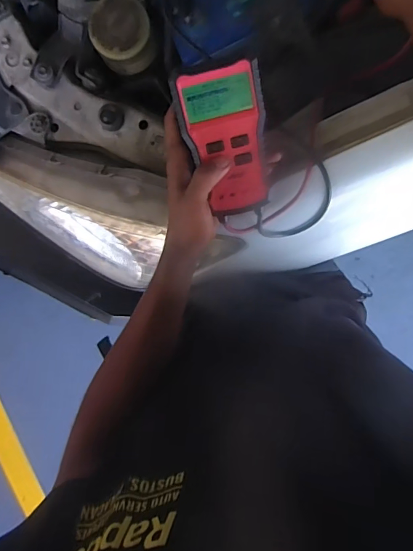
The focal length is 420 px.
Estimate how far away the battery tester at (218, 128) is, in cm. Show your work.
Edges: (212, 68), (243, 212)
Actual size ≈ 14.7 cm
Apparent size = √((243 - 212)² + (212 - 68)²) = 147 px
Depth = focal length × actual size / apparent size = 420 × 14.7 / 147 = 42.0 cm
